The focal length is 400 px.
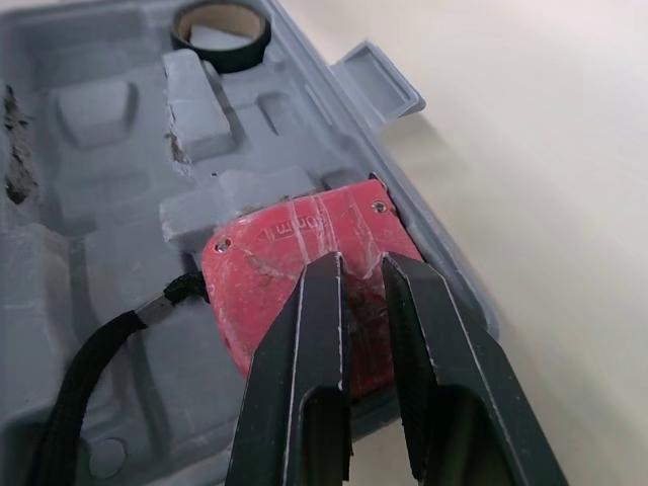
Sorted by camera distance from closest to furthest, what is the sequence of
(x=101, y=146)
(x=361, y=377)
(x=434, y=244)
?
(x=361, y=377) → (x=434, y=244) → (x=101, y=146)

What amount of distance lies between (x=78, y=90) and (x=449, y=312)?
6.68 inches

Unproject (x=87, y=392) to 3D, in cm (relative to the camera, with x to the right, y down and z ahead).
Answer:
(-5.4, 3.4, 9.0)

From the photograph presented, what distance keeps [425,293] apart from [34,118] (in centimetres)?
16.2

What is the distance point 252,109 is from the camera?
0.159 meters

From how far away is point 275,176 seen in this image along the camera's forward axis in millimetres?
131

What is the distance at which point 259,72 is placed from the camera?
17.0 centimetres

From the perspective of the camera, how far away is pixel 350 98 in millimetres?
142

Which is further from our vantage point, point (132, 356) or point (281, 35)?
point (281, 35)

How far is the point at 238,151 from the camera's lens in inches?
5.75

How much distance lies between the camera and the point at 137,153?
0.149 meters

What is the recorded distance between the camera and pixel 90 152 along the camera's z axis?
14.7cm

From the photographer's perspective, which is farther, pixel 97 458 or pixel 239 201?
pixel 239 201

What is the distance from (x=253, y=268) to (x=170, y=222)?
1.35 inches

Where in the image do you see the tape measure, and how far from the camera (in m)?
(304,253), 0.103 m

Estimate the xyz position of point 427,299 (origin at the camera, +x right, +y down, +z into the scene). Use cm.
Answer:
(1.9, 1.0, 7.2)

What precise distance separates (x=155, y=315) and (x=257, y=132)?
0.079 metres

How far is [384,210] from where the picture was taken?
11.4 centimetres
